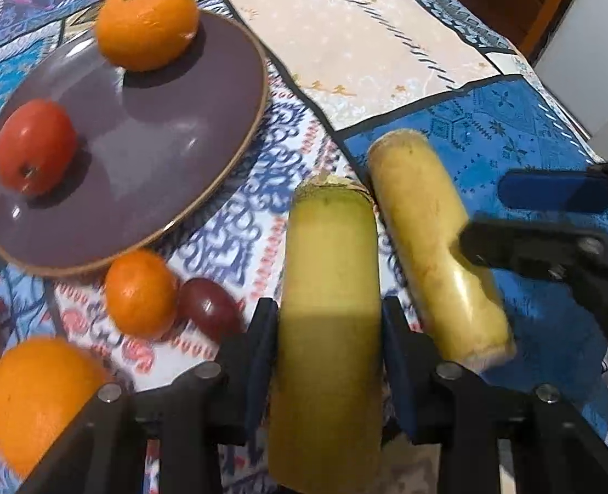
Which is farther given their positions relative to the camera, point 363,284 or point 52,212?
point 52,212

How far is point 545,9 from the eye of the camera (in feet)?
2.323

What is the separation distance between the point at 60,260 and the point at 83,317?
0.092ft

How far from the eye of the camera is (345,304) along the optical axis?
0.346 ft

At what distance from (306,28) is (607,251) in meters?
0.237

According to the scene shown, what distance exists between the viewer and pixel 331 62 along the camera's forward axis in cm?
20.0

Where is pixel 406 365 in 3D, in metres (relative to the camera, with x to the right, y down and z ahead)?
(0.026, 0.032, 0.082)

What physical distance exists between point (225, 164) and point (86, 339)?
0.102 meters

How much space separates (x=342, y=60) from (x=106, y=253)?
0.609 feet

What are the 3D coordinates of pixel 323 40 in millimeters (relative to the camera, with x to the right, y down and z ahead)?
(12, -146, 208)

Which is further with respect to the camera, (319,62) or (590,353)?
(319,62)

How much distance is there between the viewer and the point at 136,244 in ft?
0.413

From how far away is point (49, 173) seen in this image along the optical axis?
0.423 feet

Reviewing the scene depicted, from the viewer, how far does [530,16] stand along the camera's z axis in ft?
3.592

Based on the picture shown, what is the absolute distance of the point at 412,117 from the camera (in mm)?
185

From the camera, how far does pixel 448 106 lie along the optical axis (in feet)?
0.632

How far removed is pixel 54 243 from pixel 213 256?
3.39 inches

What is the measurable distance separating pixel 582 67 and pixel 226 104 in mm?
1276

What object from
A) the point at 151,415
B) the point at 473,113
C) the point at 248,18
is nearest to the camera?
the point at 151,415

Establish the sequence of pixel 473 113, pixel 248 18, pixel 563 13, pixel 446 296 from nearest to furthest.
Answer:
pixel 446 296 < pixel 473 113 < pixel 248 18 < pixel 563 13

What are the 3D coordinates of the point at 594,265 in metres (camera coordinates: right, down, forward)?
(0.077, 0.007, 0.065)

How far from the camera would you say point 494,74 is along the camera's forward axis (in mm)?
213

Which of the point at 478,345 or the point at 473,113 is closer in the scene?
the point at 478,345
